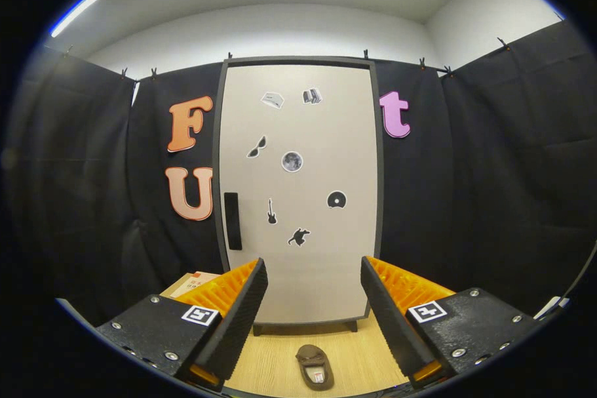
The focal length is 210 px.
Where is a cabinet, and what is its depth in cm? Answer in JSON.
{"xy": [299, 189], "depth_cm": 44.0}
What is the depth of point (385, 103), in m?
1.063
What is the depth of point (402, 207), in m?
1.067
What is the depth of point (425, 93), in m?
1.060
